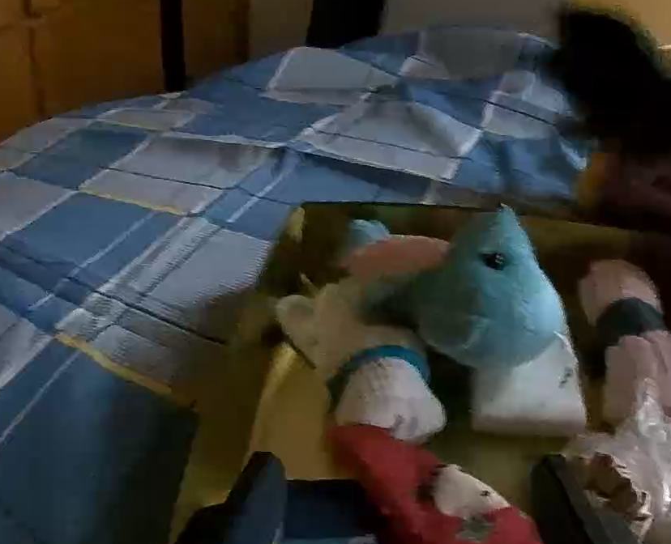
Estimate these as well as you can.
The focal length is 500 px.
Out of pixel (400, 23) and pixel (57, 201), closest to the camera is pixel (57, 201).
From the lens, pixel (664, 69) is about 17.5 centimeters away.
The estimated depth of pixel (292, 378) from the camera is 26.8 centimeters.
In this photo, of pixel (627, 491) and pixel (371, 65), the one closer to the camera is pixel (627, 491).
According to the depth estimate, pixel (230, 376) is 21.4 centimeters from the camera.
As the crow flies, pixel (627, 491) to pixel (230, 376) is 17.4 centimeters.
